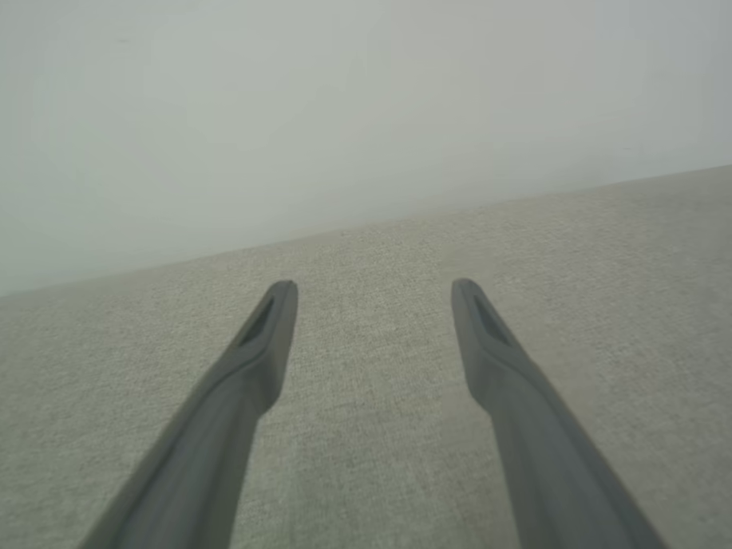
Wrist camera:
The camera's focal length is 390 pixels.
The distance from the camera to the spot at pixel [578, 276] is 23.2cm.
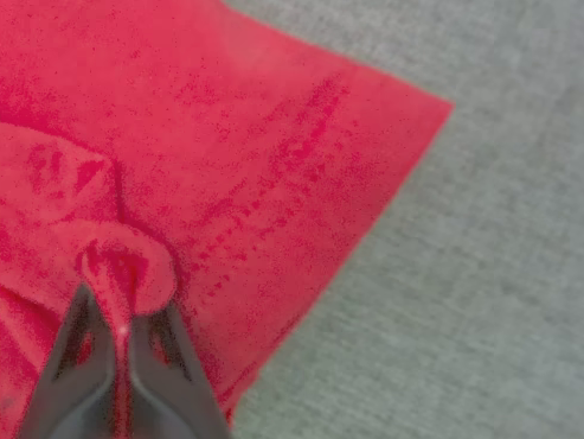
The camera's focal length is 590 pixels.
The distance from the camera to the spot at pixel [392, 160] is 12.4cm.
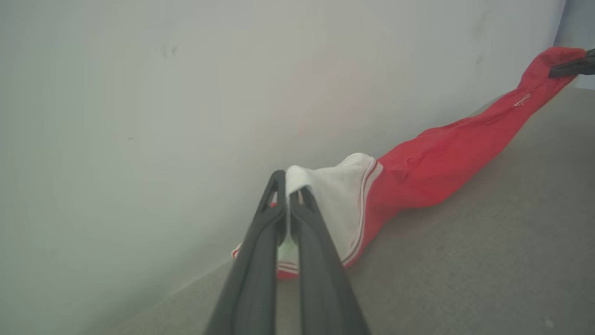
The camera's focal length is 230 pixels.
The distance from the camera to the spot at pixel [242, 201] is 46.2cm.
